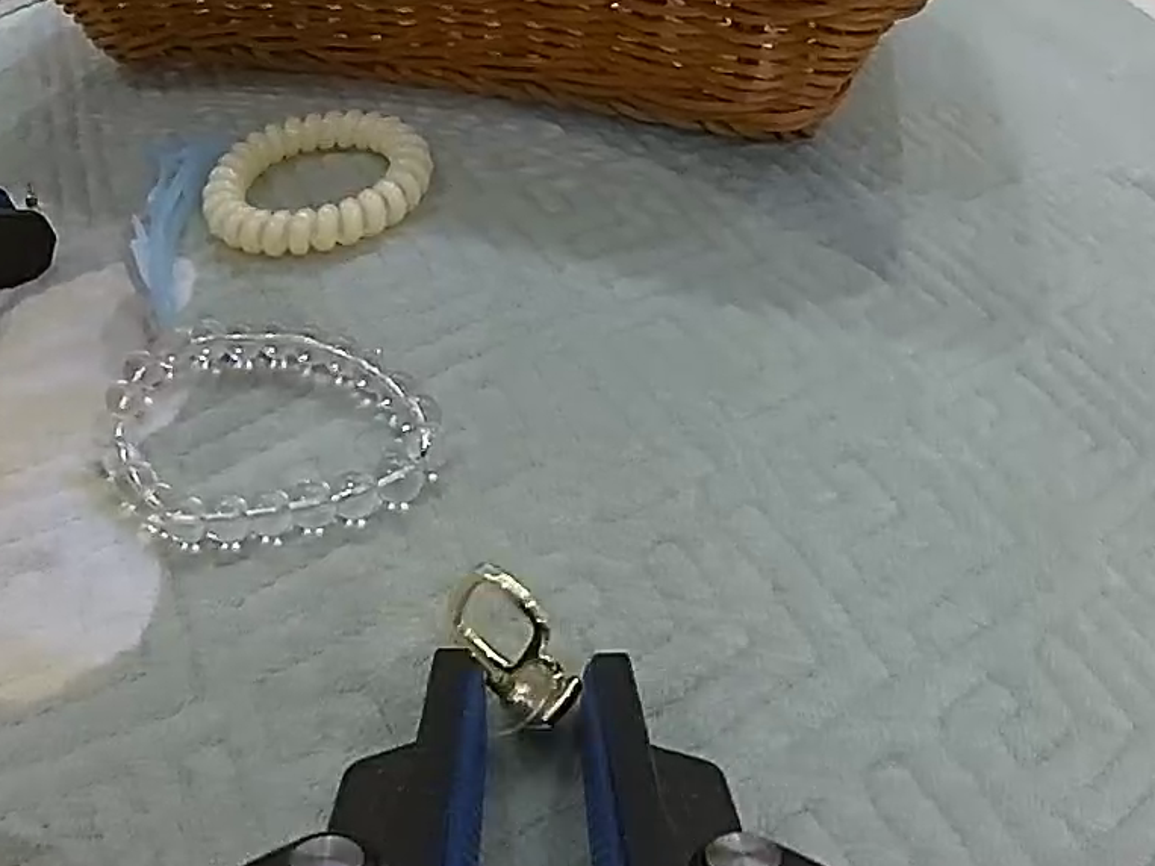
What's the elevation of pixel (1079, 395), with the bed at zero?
0.0cm

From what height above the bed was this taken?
12.0cm

